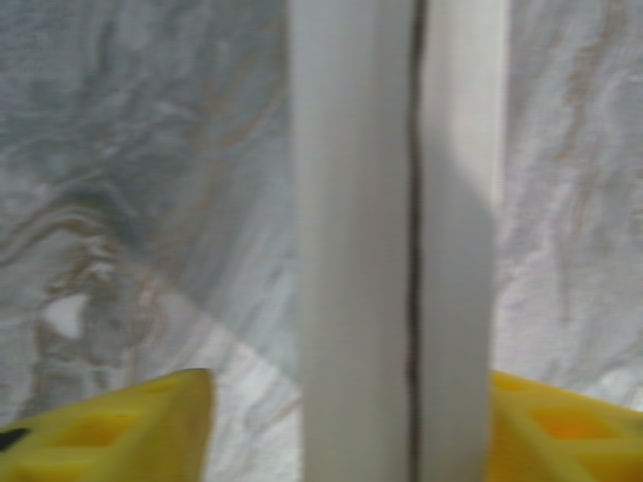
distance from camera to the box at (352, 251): 57 mm.
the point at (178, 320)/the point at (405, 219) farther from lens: The point at (178, 320).
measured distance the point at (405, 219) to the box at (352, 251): 9 mm.
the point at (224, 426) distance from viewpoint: 192 mm.
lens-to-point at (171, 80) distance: 171 mm.
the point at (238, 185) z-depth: 179 mm.
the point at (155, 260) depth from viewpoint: 180 mm.
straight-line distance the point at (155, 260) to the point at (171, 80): 80 mm.
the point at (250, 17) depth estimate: 170 mm.
